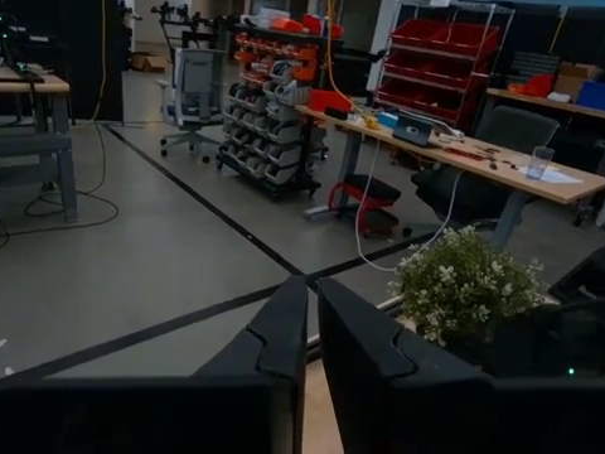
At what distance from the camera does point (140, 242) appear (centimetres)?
260.6 cm.
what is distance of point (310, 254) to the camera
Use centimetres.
283.2 cm.
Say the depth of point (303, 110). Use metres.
3.178 m.
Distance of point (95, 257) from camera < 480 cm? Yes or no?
Yes.
